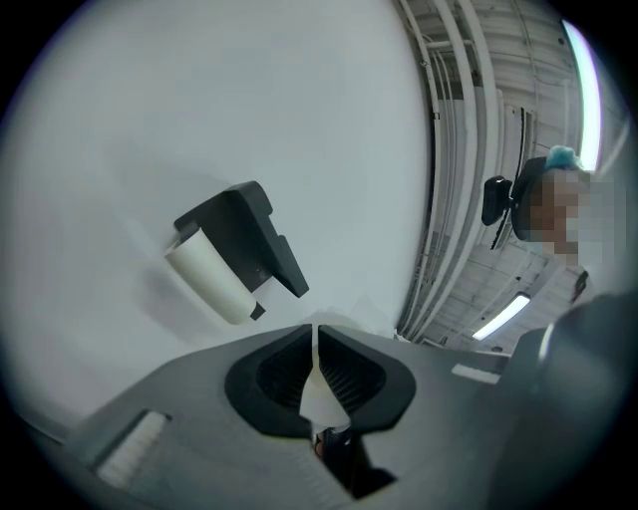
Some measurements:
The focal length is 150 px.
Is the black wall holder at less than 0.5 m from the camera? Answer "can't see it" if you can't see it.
yes
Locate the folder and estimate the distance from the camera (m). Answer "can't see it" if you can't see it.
can't see it
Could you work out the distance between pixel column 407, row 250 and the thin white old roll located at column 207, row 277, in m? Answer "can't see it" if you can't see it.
~1.343 m
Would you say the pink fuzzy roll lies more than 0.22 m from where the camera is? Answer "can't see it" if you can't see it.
can't see it
